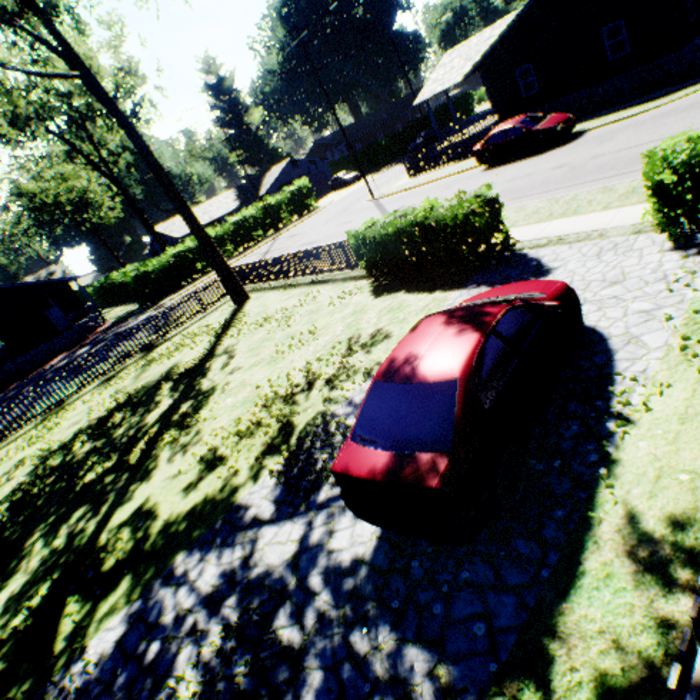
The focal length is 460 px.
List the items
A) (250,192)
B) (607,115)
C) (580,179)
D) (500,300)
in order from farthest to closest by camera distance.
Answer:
(250,192) > (607,115) > (580,179) > (500,300)

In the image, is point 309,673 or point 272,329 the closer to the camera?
point 309,673

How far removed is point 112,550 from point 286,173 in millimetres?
53021

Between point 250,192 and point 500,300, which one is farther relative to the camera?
point 250,192

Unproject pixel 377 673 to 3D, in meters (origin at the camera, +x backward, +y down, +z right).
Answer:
(-4.43, 2.95, 0.27)

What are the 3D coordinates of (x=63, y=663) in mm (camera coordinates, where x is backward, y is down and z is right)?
(-6629, 4159, -3823)

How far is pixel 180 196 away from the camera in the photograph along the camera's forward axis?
65.1ft

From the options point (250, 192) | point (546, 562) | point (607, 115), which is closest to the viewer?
point (546, 562)

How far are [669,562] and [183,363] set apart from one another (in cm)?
1603

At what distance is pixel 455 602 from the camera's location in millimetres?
4620

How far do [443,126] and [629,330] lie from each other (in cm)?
5846

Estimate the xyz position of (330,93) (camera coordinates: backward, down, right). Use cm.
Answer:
(-6828, -3999, -297)

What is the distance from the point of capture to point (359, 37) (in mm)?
59925

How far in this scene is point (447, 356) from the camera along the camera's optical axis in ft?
17.5

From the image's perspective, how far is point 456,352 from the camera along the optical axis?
532 cm

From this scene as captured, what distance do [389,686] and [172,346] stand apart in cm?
1867

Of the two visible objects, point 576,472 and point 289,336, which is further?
point 289,336

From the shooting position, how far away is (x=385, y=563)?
17.7 ft

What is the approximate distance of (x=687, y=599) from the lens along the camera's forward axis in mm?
3695

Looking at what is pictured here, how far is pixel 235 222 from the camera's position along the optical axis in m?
41.2

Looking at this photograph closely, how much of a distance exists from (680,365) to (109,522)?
10.2 meters

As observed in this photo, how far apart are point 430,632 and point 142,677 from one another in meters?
3.61

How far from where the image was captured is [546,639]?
13.0 feet
